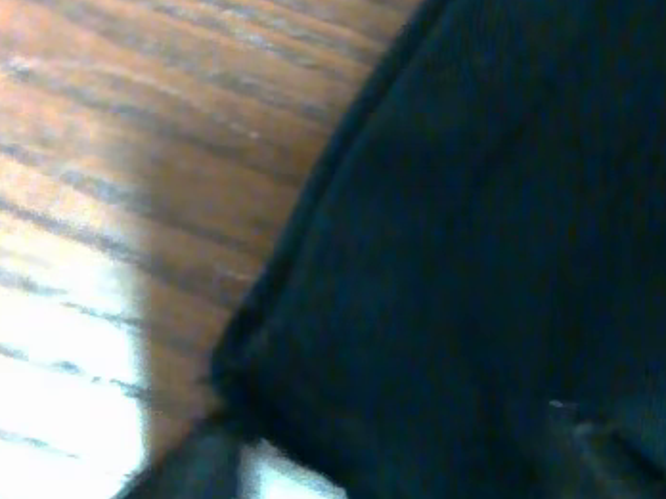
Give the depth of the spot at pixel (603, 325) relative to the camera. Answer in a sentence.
The spot at pixel (603, 325) sits about 0.095 m away.
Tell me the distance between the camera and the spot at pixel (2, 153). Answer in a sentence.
I'd say 0.095 m.
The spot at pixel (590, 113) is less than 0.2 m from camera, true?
yep
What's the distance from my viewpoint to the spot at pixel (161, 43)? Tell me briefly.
Estimated at 0.092 m.
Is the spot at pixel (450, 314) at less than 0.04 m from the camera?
nope
